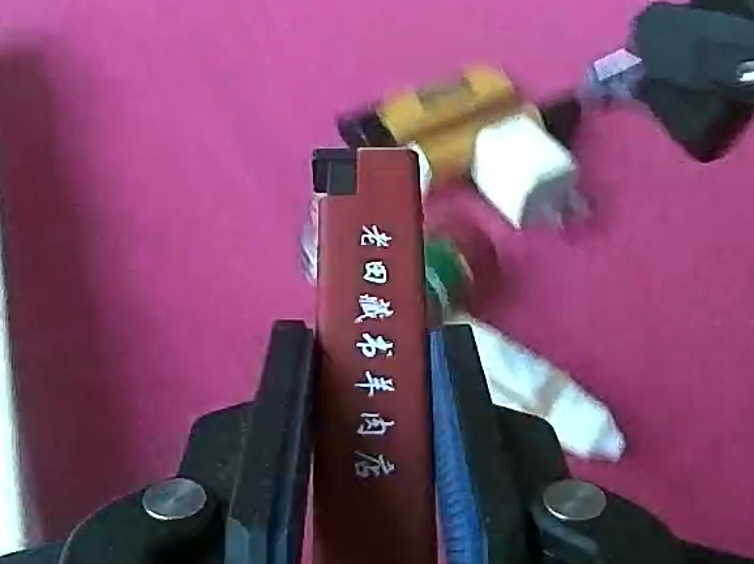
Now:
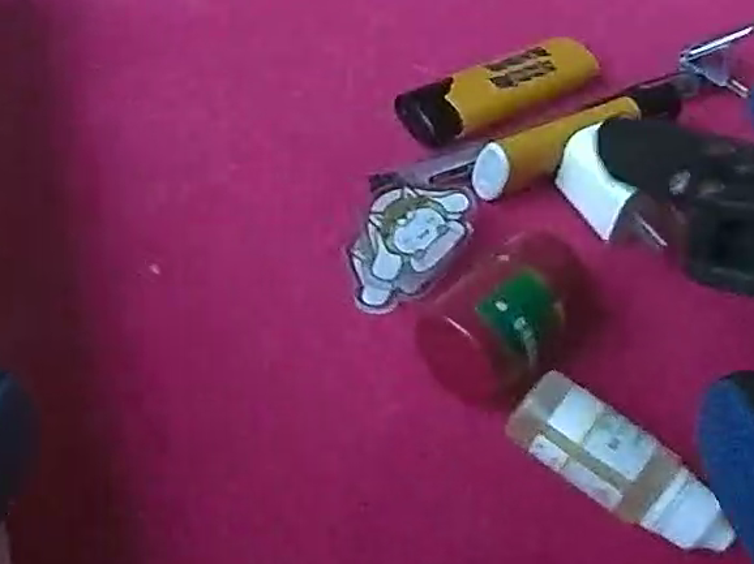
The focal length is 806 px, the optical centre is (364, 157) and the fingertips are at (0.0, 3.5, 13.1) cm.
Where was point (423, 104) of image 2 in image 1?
[361, 125]
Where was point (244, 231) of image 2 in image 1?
[219, 230]
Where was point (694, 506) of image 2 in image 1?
[586, 416]
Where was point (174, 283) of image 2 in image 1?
[162, 271]
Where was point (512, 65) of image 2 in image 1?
[437, 90]
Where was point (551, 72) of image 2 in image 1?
[469, 93]
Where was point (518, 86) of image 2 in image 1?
[441, 106]
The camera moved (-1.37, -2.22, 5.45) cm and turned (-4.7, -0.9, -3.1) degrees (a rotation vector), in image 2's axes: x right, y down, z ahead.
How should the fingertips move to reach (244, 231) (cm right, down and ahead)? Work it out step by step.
In image 1: (219, 230)
Lens distortion: small
With the camera's turn undone = (219, 230) rotated by (4.7, 0.9, 3.1) degrees = (231, 156)
Parallax in y = 156 - 231 = -75 px
Pixels from centre = 156 - 157 = -1 px
Depth = (focal length × move down - pixels from centre × move ahead) / parallax = (806 × (-2.22) - (-1) × 5.45) / (-75) = (-1789.32 - (-5.45)) / (-75) = -1783.87 / (-75) = 23.8 cm
Right of the camera = (x - centre x) × depth / focal length = (244 - 364) × 23.8 / 806 = -3.5 cm
Down from the camera = (y - centre y) × depth / focal length = (231 - 157) × 23.8 / 806 = 2.2 cm
From the fingertips = (right, down, depth) - fingertips = (-3.5, 2.2, 23.8) - (0.0, 3.5, 13.1) = (-3.5, -1.3, 10.7) cm
Between the fingers? no
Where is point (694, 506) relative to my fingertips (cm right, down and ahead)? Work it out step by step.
In image 1: (586, 416)
Lens distortion: too large to triangulate
Depth by eye ≈ 16.3 cm
Right of the camera ≈ 7.7 cm
Down from the camera ≈ 8.1 cm
From the fingertips = (right, down, depth) - fingertips = (7.7, 8.1, 16.3) - (0.0, 3.5, 13.1) = (7.7, 4.6, 3.2) cm
Between the fingers? no
